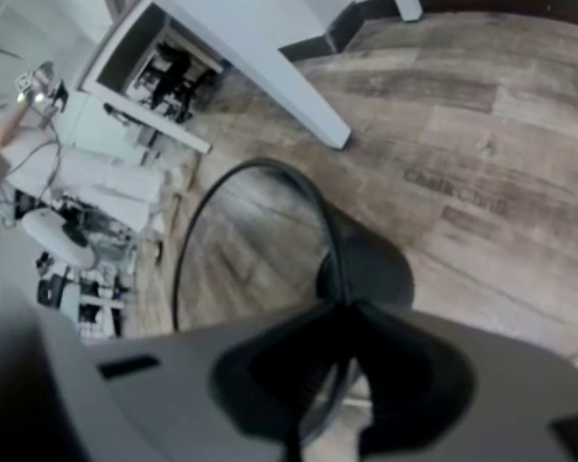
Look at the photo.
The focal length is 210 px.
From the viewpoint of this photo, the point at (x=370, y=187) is 381 mm away.
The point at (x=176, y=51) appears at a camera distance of 1720 mm.
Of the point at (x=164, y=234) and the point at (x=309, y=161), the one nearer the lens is the point at (x=309, y=161).
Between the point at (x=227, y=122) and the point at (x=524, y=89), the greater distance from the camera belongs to the point at (x=227, y=122).
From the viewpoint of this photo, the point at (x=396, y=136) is 356 mm away.
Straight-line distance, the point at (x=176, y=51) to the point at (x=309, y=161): 2492 mm.
